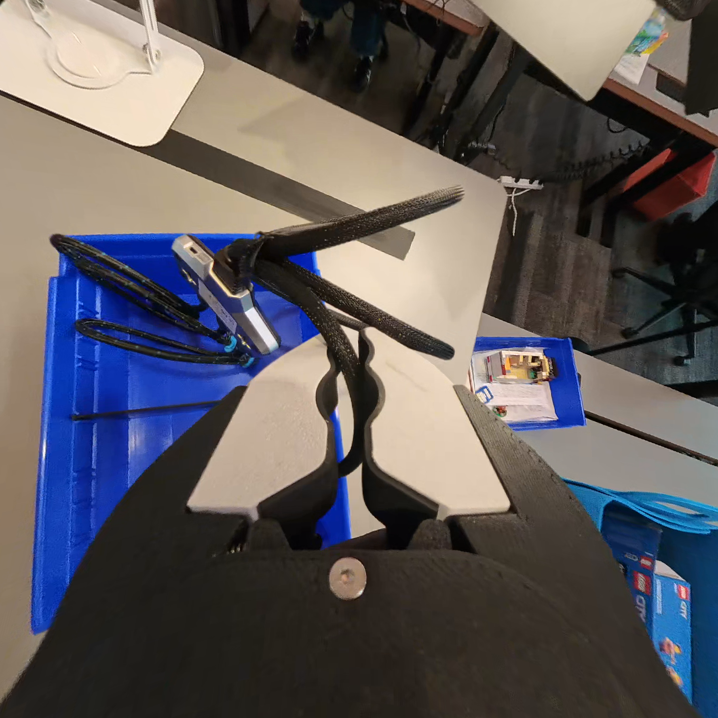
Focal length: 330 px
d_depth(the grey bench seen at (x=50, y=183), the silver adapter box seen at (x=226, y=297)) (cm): 19.7
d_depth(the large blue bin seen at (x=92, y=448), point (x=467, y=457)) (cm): 19.9
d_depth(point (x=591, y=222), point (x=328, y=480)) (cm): 197.6
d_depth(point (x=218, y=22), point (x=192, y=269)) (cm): 128.9
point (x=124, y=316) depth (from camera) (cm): 32.3
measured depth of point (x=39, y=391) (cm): 31.7
